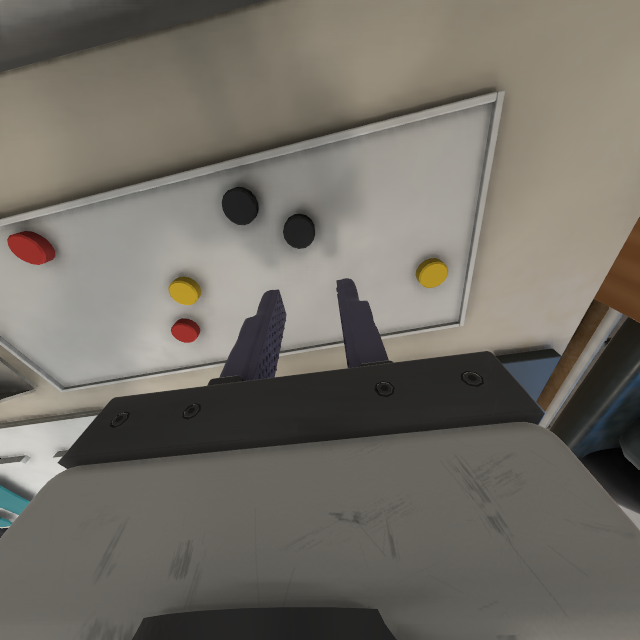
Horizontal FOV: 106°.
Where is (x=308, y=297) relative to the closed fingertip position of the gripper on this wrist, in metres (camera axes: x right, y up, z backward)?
(-0.004, 0.005, -0.050)

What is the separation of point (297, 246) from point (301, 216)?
20mm

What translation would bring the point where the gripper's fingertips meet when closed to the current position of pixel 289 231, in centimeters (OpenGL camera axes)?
(-1.4, 4.6, -0.9)

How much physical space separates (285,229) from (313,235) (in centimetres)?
1.9

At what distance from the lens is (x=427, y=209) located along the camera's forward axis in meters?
0.16

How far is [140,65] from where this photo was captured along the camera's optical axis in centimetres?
12.5

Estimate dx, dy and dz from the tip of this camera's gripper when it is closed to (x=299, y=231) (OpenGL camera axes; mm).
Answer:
(-8, 46, -9)

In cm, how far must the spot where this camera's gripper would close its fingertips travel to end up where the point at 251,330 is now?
5.1

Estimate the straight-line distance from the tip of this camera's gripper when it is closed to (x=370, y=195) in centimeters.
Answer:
7.9

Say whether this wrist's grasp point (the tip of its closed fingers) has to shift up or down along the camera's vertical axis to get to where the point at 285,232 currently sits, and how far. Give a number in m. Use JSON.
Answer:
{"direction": "up", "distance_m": 0.045}

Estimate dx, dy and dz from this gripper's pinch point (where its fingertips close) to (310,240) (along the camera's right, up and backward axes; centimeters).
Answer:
(0.0, 4.1, -1.3)

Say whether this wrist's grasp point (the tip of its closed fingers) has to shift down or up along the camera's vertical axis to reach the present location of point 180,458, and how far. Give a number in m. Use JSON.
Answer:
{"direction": "down", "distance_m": 0.045}

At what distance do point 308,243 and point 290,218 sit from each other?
20mm

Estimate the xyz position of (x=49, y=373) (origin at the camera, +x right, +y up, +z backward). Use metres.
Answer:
(-0.280, -0.055, -0.248)

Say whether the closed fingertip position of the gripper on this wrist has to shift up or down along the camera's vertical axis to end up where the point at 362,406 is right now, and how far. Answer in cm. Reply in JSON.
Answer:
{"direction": "down", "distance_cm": 3.4}

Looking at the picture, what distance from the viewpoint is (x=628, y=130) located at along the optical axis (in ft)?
0.48

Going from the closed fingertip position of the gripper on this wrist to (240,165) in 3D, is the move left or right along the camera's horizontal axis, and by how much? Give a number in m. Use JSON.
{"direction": "left", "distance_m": 0.042}

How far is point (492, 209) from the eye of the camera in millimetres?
169

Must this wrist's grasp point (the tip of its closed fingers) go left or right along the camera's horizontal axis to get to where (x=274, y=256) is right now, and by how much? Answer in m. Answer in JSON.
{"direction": "left", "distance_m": 0.028}

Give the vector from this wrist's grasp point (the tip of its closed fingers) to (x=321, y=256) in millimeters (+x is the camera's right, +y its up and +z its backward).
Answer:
(7, 34, -29)
